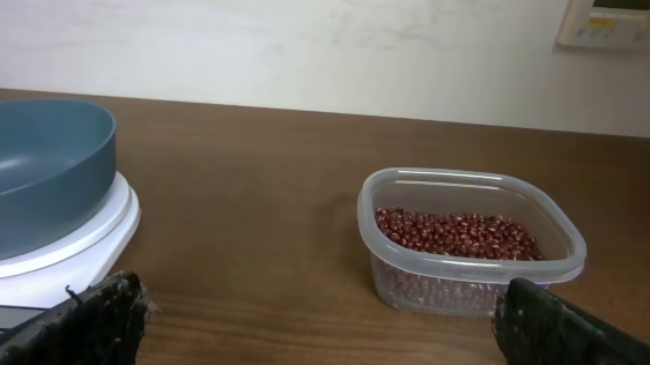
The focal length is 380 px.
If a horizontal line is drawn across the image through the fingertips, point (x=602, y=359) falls below it.
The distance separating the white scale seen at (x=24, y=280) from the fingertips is 28.2 cm.
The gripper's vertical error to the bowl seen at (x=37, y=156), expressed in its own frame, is 7.5 cm down.
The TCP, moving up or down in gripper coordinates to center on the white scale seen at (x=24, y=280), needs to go 12.1 cm down.
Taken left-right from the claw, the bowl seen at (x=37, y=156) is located 27.5 cm to the left.
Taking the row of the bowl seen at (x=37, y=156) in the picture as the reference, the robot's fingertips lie below it.
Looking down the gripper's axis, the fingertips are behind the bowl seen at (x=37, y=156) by 24.6 cm.
